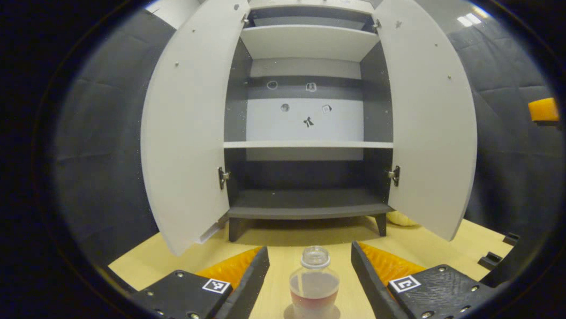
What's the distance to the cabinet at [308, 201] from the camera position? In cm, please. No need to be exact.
About 51cm.

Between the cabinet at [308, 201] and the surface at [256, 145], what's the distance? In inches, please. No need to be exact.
Just about 10in.

